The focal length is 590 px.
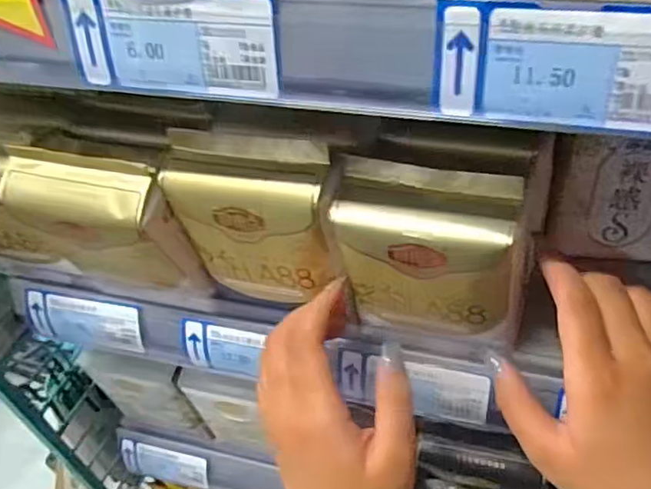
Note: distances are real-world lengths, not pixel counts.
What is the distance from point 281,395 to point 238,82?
0.15m

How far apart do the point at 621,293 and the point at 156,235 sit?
0.783ft

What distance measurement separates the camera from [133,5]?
254mm

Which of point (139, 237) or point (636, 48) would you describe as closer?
point (636, 48)

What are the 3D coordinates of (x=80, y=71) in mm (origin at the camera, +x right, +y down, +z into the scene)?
(-104, -73, 278)

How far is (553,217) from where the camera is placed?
0.37 meters

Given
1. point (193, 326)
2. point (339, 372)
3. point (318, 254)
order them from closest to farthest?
1. point (318, 254)
2. point (339, 372)
3. point (193, 326)

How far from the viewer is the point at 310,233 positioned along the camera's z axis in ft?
0.98

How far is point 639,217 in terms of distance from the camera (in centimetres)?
35.0

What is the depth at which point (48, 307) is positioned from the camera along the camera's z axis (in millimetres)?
440

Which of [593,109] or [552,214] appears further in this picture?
[552,214]

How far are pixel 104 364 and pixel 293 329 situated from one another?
0.844ft

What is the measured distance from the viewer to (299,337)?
0.29m

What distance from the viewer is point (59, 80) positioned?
284 millimetres

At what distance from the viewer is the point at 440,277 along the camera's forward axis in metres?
0.28

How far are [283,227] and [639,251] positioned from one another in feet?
0.78

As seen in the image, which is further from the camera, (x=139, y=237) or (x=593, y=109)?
(x=139, y=237)

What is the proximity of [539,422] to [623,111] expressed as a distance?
147 mm

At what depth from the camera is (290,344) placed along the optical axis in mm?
295

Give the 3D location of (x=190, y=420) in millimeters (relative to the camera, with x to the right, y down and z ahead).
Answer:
(-119, 158, 525)

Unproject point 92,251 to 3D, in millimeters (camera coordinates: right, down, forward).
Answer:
(-132, 6, 356)

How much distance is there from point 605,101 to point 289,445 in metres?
0.20

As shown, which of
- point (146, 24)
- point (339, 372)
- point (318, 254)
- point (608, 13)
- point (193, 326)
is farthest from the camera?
point (193, 326)
